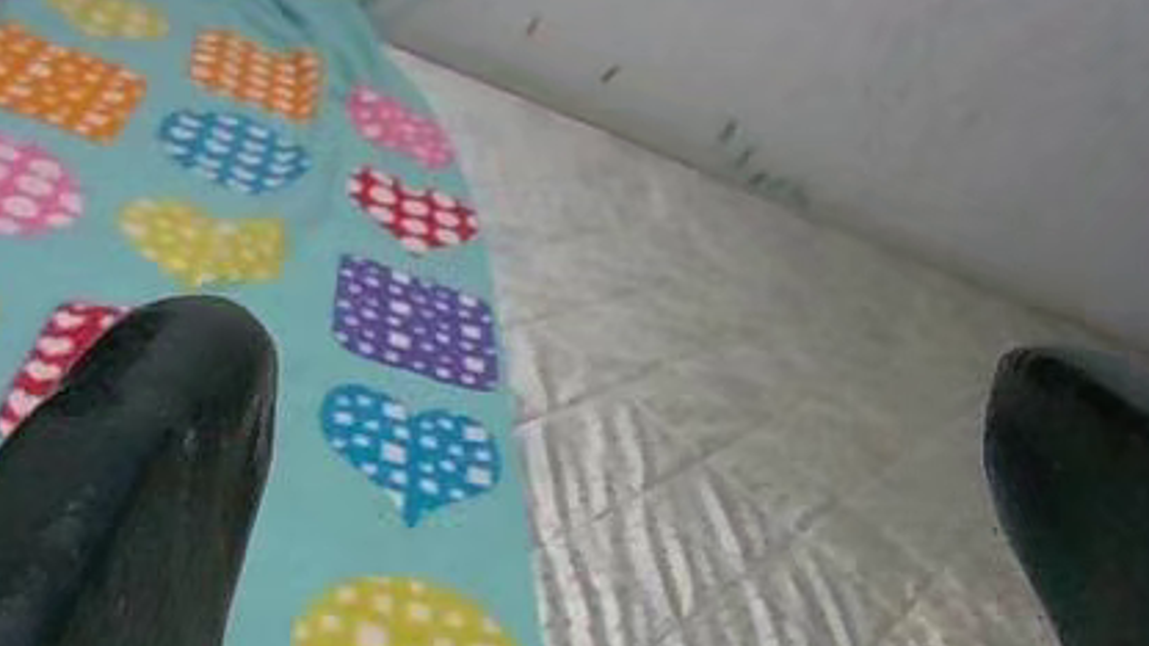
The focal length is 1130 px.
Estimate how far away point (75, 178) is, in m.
0.795
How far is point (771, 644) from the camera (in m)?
0.727
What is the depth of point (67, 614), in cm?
6.1
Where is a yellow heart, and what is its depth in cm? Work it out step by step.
Location: (203, 249)
Edge pixels: (124, 231), (281, 262)
Size in pixels = sqrt((281 - 124)^2 + (262 - 231)^2) = 160 px
True size ≈ 11.0 cm
Depth = focal length * true size / size in pixels = 1130 * 11.0 / 160 = 77.7 cm
